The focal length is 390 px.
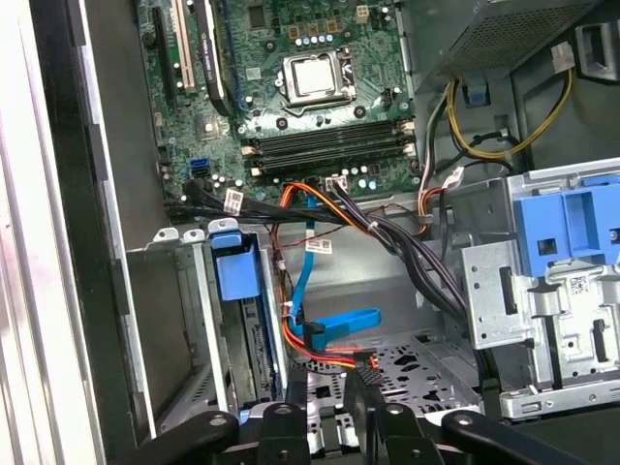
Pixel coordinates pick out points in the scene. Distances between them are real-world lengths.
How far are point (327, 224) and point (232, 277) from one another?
12.7cm

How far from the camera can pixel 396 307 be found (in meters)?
0.390

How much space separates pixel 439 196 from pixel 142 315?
26.0 centimetres

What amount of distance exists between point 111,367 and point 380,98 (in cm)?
31.7

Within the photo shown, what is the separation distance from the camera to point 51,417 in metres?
0.385

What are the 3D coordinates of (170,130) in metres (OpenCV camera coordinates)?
(-0.131, -0.103, 0.365)

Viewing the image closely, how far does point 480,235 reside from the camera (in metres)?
0.269

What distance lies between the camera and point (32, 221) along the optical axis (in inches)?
15.11

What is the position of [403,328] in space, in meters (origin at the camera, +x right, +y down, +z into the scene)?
(0.097, 0.092, 0.390)

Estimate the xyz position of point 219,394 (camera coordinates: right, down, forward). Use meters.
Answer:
(-0.054, 0.095, 0.231)

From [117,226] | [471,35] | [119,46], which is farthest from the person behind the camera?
[119,46]

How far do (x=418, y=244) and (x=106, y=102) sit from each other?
9.76 inches

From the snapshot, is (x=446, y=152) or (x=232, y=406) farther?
(x=446, y=152)

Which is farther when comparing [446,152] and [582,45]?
[446,152]

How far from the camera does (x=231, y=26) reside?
14.41 inches

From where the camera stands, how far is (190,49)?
0.355m

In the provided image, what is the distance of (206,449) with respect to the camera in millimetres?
98

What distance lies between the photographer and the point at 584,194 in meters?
0.221

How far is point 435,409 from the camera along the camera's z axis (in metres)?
0.246

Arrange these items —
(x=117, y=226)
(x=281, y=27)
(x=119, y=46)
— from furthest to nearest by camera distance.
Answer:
(x=281, y=27) > (x=119, y=46) > (x=117, y=226)

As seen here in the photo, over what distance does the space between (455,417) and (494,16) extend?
25.1 centimetres

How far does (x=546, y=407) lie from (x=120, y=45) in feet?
1.311

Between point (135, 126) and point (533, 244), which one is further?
point (135, 126)
